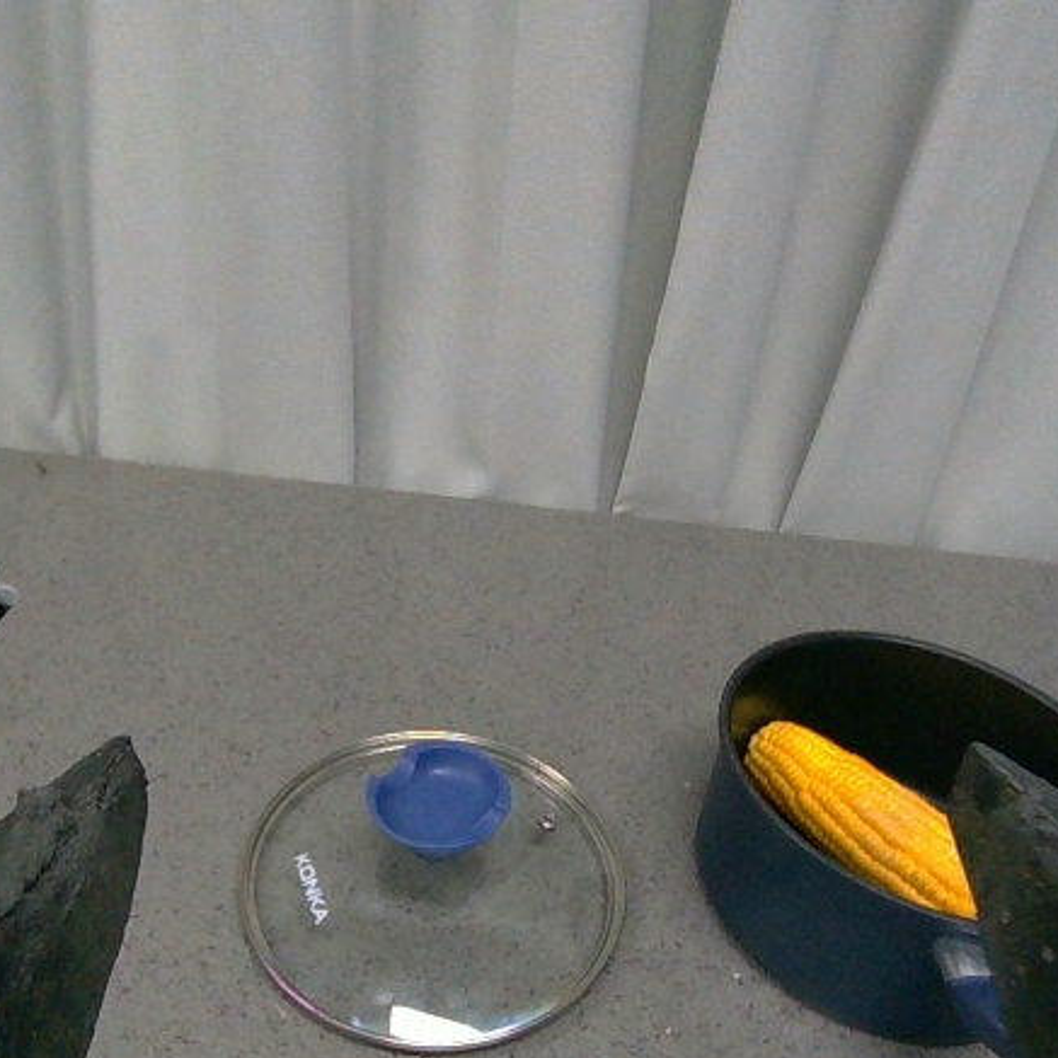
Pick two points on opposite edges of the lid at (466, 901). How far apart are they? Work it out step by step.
True size ≈ 16.9 cm
Edges: (247, 846), (618, 939)
Size in the image = √((618 − 247)² + (939 − 846)²) = 382 px
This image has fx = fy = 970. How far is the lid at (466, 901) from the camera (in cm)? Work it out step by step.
Depth = focal length × true size / size in the image = 970 × 16.9 / 382 = 42.9 cm
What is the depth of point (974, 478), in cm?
69.0
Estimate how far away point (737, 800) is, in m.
0.39
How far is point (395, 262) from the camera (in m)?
0.65
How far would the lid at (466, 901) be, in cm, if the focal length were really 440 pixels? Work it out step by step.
Depth = focal length × true size / size in the image = 440 × 16.9 / 382 = 19.5 cm
